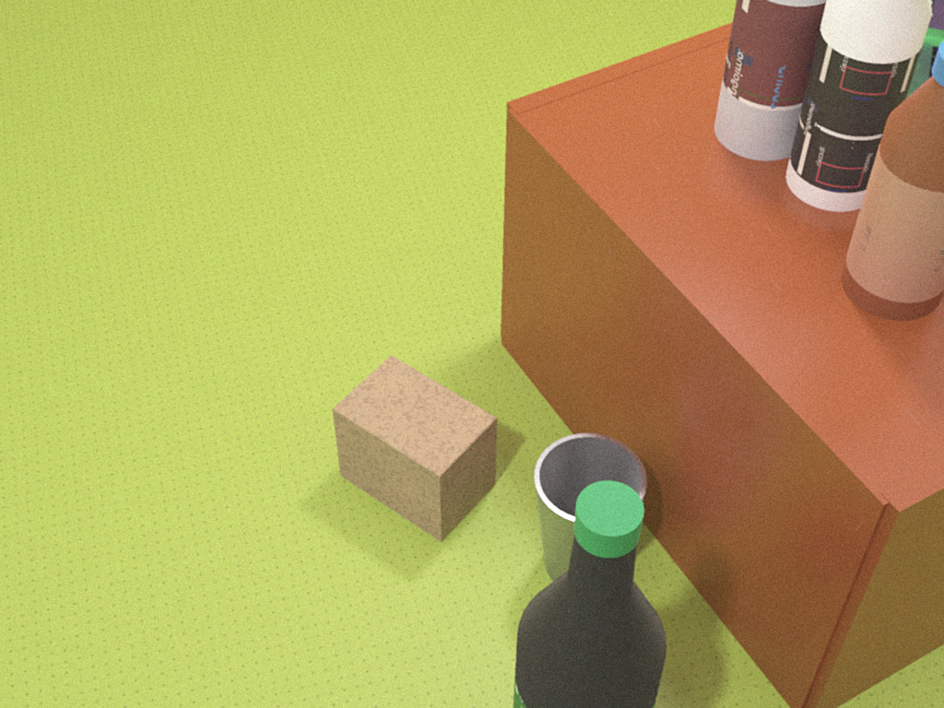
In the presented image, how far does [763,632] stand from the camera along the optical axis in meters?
0.834

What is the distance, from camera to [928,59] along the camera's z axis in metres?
1.291

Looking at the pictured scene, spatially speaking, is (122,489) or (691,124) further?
(122,489)

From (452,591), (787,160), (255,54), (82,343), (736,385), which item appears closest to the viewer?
(736,385)

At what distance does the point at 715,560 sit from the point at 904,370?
0.653 ft

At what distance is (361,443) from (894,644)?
1.221ft

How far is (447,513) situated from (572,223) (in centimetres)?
21.8

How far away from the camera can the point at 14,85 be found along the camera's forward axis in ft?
4.198

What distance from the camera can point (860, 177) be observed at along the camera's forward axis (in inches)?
31.17

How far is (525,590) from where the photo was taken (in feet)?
2.949

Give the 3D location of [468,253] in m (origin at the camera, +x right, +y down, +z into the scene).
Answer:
(-0.003, -0.086, 1.122)

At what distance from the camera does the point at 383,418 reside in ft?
2.950

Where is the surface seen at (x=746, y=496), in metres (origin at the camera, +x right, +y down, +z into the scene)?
(0.165, 0.086, 0.787)

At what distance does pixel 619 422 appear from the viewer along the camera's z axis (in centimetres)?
90.9

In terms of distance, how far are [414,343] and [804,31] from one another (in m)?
0.413

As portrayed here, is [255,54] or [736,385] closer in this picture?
[736,385]

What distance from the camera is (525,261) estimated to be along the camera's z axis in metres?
0.948
